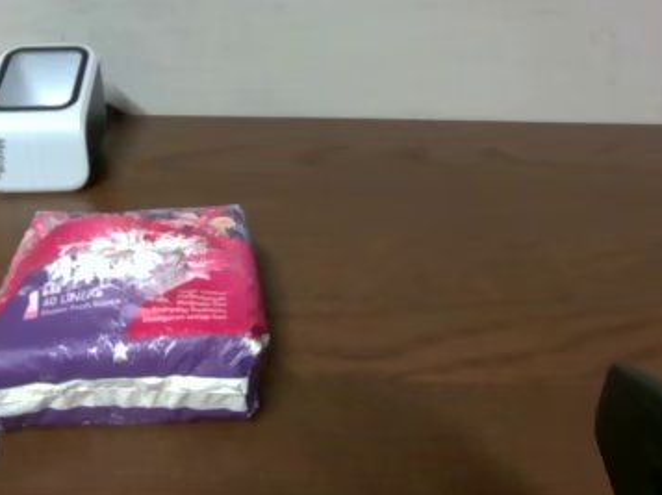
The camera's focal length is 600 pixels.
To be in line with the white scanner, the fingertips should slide 7.5 in left.
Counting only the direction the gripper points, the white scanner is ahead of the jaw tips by 14.9 in.
